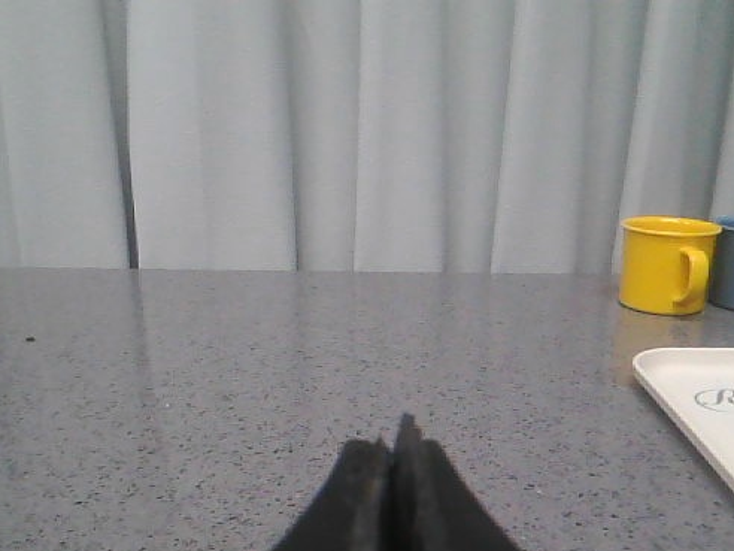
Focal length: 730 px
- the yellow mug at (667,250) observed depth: 57.2 centimeters.
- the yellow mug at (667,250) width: 7.0 centimeters.
